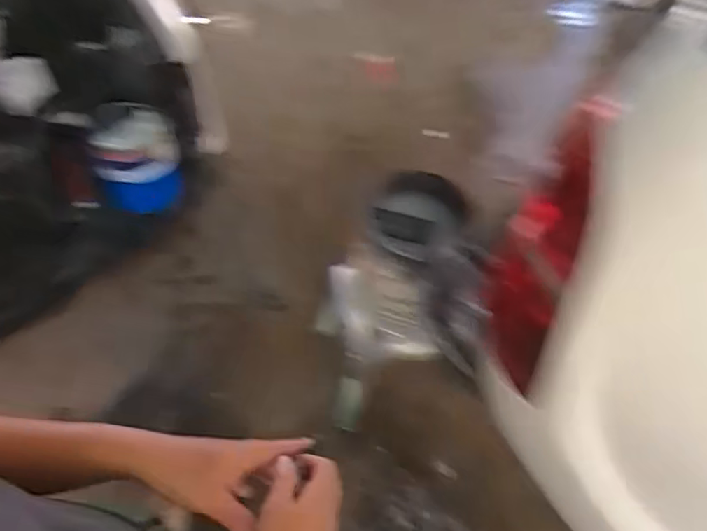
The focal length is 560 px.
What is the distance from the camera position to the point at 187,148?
1.535 metres

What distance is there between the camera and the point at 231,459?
53.2 cm

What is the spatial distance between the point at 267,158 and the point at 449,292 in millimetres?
1344

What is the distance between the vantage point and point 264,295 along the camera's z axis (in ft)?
6.078

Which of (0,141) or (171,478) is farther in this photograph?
(0,141)

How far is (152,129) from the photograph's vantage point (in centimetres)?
129.5

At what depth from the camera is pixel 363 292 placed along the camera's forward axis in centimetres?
125.2

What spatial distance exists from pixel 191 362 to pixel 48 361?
41.6 cm

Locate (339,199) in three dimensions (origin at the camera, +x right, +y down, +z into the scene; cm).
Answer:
(-5.0, -23.2, 196.3)

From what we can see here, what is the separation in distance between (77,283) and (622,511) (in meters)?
1.275

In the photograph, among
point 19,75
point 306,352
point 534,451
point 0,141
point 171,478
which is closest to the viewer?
point 171,478

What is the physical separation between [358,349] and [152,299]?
0.820 meters

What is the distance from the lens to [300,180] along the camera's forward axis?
2.033 meters

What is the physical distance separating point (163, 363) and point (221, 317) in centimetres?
22.5

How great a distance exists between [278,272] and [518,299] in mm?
1172

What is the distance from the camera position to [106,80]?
140.9cm

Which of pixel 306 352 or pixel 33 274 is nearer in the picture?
pixel 33 274

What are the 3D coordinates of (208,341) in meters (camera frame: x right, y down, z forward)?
(-0.464, 0.243, 1.791)

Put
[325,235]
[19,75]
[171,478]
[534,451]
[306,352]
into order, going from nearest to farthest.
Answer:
[171,478] < [534,451] < [19,75] < [306,352] < [325,235]

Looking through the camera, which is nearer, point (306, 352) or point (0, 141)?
point (0, 141)

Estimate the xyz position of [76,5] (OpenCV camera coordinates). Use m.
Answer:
(-0.722, -0.676, 1.461)

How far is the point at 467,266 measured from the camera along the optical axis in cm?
90.3

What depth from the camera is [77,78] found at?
1366 mm
